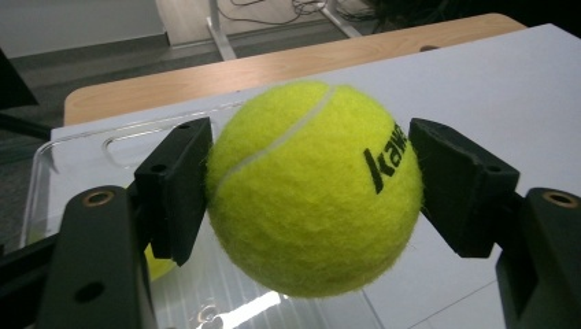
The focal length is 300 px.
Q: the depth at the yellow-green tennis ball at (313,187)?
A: About 3.0 in.
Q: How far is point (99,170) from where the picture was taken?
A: About 9.4 in.
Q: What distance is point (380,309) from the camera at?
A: About 8.5 in.
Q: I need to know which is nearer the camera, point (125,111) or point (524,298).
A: Point (524,298).
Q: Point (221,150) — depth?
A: About 3.7 in.
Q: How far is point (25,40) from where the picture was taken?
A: About 56.6 in.
